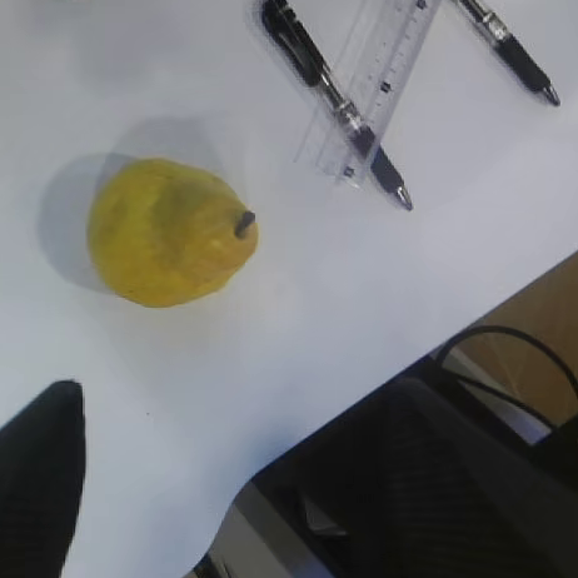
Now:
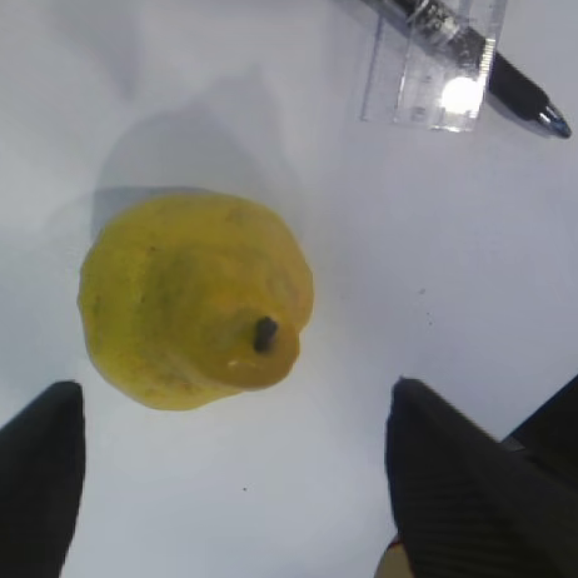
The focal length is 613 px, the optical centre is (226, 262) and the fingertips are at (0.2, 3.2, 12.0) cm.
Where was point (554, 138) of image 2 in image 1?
[402, 210]
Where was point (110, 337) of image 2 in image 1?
[125, 225]
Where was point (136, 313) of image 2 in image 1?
[151, 210]
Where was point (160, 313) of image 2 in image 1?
[172, 207]
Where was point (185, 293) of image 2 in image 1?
[194, 197]
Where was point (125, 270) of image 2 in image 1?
[147, 185]
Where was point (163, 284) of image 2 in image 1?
[176, 192]
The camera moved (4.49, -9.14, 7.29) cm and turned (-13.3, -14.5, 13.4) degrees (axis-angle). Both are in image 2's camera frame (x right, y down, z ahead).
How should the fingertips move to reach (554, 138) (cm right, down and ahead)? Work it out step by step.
Match in image 1: (402, 210)
Lens distortion: small
With the camera's turn undone = (402, 210) rotated by (13.3, 14.5, -13.4) degrees = (564, -22)
Shift in y = -22 - 138 = -160 px
Pixels from centre = -22 - 262 = -284 px
Depth = (focal length * move down - pixels from centre * move ahead) / shift = (613 * (-9.14) - (-284) * 7.29) / (-160) = (-5602.82 - (-2070.36)) / (-160) = -3532.46 / (-160) = 22.1 cm
Right of the camera = (x - centre x) * depth / focal length = (554 - 226) * 22.1 / 613 = 11.8 cm
Down from the camera = (y - centre y) * depth / focal length = (138 - 262) * 22.1 / 613 = -4.5 cm
From the fingertips = (right, down, depth) - fingertips = (11.8, -4.5, 22.1) - (0.2, 3.2, 12.0) = (11.6, -7.7, 10.1) cm
Between the fingers? no
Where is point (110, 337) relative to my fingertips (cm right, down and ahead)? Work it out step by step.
Match in image 1: (125, 225)
Lens distortion: small
With the camera's turn undone = (125, 225) rotated by (13.3, 14.5, -13.4) degrees = (257, 86)
Shift in y = 86 - 337 = -251 px
Pixels from centre = 86 - 262 = -176 px
Depth = (focal length * move down - pixels from centre * move ahead) / shift = (613 * (-9.14) - (-176) * 7.29) / (-251) = (-5602.82 - (-1283.04)) / (-251) = -4319.78 / (-251) = 17.2 cm
Right of the camera = (x - centre x) * depth / focal length = (110 - 226) * 17.2 / 613 = -3.3 cm
Down from the camera = (y - centre y) * depth / focal length = (337 - 262) * 17.2 / 613 = 2.1 cm
From the fingertips = (right, down, depth) - fingertips = (-3.3, 2.1, 17.2) - (0.2, 3.2, 12.0) = (-3.5, -1.1, 5.2) cm
Between the fingers? no
